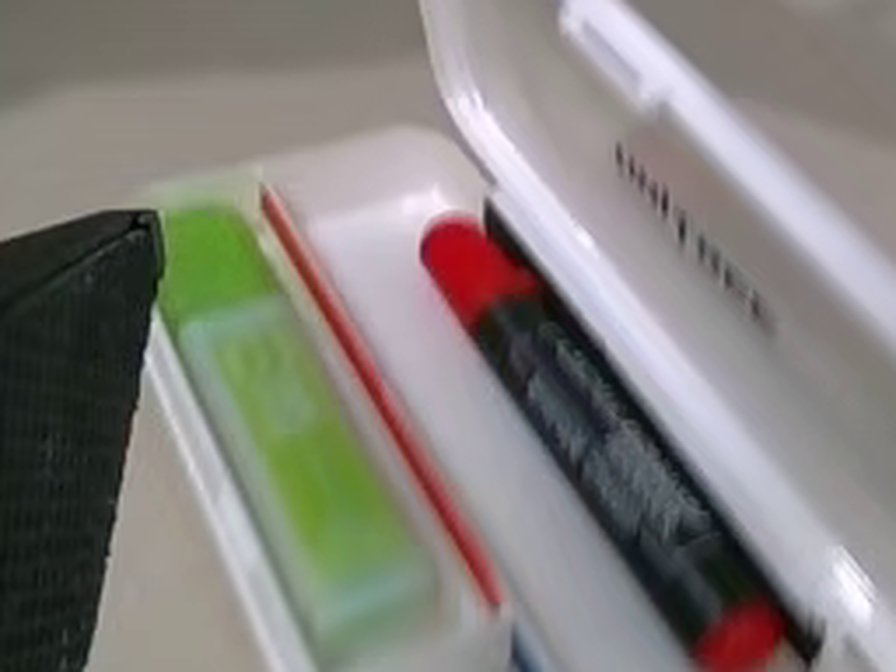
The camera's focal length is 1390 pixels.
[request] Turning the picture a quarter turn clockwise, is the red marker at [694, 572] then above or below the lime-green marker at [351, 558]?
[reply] Below.
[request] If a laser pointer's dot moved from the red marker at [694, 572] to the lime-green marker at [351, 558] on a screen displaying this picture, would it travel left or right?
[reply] Left.
